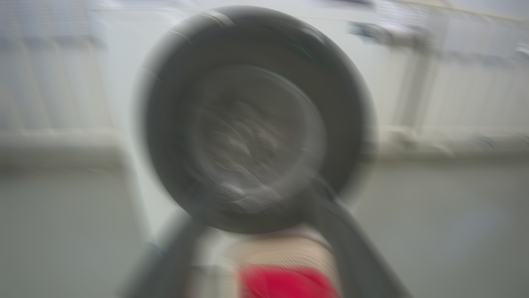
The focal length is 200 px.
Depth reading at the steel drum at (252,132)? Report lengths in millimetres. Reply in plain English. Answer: 535 mm.
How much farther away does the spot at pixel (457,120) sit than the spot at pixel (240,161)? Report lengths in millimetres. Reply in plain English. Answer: The spot at pixel (457,120) is farther by 1014 mm.
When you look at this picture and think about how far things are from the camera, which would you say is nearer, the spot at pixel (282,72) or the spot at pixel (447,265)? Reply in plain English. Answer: It looks like the spot at pixel (282,72) is nearer.
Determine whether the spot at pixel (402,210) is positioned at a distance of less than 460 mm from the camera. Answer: no
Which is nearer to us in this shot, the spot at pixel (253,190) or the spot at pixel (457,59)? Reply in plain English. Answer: It's the spot at pixel (253,190).
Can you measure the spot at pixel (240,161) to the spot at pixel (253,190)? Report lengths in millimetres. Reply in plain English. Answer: That's roughly 88 mm.
